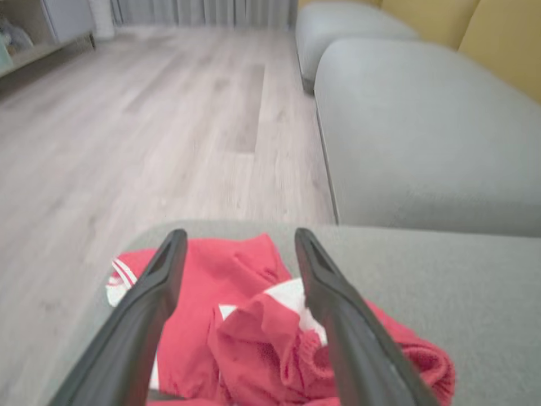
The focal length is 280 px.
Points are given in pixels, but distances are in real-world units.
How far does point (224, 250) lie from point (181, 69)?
202.4 cm

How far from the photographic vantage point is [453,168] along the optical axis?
1.783ft

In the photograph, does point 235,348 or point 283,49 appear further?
point 283,49

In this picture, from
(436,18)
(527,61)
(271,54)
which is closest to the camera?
(527,61)

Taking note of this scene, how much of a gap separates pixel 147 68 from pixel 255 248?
210.6 cm

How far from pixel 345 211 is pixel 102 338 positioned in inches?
26.58

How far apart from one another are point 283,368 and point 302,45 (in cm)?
187.0

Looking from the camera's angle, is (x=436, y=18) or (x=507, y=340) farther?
(x=436, y=18)

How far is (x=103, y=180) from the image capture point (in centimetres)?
97.4

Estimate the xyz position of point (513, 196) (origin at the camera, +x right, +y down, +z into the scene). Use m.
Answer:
(0.424, -0.011, 0.518)

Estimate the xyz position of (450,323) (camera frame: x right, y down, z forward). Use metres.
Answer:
(0.174, 0.118, 0.278)

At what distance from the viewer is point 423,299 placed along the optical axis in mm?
300

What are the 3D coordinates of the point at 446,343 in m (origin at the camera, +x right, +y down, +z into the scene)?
(0.162, 0.129, 0.262)

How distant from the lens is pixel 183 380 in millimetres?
207

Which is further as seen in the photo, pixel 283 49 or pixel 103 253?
pixel 283 49

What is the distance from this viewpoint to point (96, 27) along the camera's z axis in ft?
7.632

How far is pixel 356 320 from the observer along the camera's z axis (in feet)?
0.226

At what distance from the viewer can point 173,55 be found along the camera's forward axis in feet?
7.056

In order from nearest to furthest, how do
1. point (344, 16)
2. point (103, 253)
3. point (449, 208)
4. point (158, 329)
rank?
point (158, 329) < point (449, 208) < point (103, 253) < point (344, 16)

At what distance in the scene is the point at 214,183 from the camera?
1007mm

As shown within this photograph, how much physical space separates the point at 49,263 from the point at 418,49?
1478 mm

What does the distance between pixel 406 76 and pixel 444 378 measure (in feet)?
2.947

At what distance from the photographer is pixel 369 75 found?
0.898m
